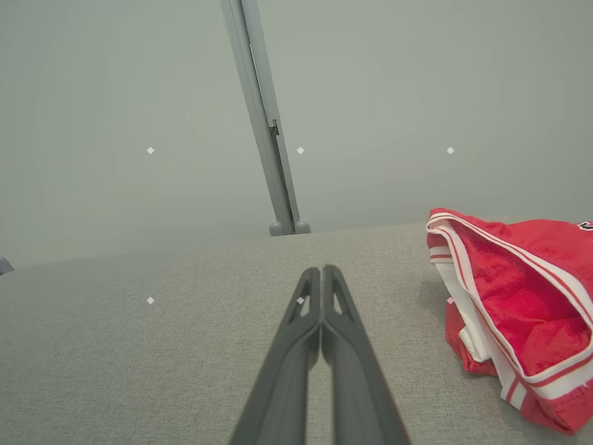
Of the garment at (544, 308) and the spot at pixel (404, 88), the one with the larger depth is the spot at pixel (404, 88).
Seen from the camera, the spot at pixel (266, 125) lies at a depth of 754 millimetres.
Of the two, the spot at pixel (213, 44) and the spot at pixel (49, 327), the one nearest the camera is the spot at pixel (49, 327).
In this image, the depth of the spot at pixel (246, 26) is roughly 671 millimetres.
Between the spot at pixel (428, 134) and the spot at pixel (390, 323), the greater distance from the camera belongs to the spot at pixel (428, 134).
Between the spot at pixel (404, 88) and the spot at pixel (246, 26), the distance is 356 millimetres.
